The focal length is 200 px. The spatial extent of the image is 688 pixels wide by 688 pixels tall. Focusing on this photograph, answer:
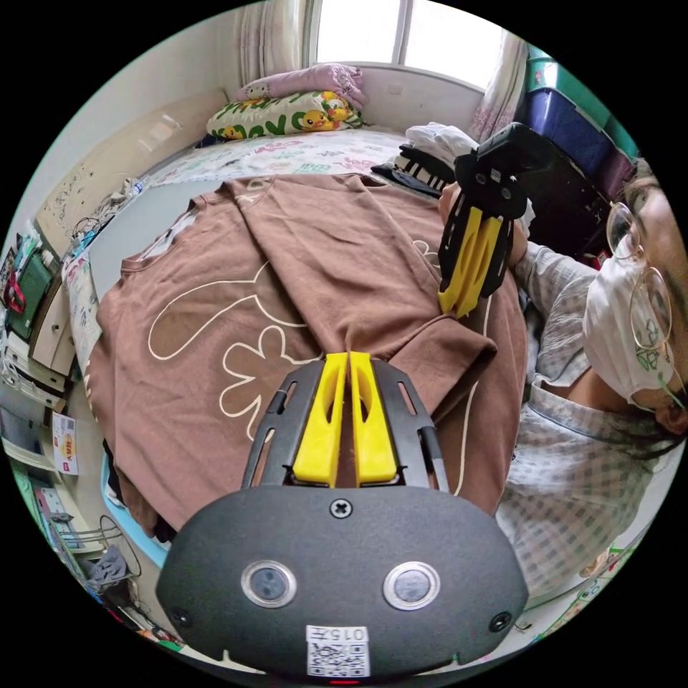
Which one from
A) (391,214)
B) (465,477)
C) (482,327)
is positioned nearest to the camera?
(465,477)

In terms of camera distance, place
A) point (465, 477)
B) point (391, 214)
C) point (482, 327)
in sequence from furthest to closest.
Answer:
1. point (391, 214)
2. point (482, 327)
3. point (465, 477)

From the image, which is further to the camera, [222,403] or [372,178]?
[372,178]

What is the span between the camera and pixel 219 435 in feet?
0.592

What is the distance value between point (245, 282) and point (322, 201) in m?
0.239

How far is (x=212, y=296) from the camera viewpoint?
0.250 meters

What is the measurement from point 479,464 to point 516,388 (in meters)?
0.111

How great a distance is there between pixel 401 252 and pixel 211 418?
1.119ft

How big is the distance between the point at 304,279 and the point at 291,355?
0.104m

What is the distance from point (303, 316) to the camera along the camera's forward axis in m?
0.232

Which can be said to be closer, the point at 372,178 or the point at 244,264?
the point at 244,264

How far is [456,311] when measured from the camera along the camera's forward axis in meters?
0.230

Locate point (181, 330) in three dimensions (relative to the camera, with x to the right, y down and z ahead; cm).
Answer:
(-23.1, -2.8, 22.8)

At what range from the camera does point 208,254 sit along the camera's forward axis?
0.284m

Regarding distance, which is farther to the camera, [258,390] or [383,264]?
[383,264]

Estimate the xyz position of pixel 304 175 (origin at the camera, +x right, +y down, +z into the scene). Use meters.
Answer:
(-0.099, -0.433, 0.380)

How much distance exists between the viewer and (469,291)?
0.676 feet

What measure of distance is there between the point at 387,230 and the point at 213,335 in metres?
0.314

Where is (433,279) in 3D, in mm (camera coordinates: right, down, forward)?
(125, -101, 261)

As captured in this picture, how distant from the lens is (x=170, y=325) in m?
0.230

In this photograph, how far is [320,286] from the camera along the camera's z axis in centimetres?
25.2

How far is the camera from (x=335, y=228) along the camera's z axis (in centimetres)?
30.2

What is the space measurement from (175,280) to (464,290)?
44.2 cm
